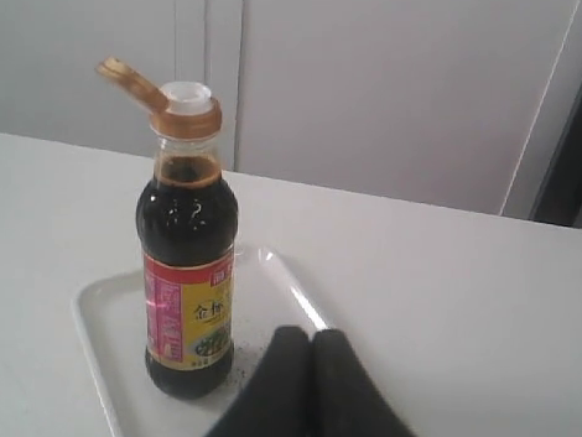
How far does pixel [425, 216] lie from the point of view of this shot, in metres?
Around 0.705 metres.
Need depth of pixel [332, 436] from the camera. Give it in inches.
Looks like 3.1 inches.
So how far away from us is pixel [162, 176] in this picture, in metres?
That's 0.367 metres.
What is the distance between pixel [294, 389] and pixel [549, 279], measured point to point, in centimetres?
I get 59.8 centimetres.
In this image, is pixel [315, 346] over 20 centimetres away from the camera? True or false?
False
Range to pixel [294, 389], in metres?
0.091 metres from the camera.
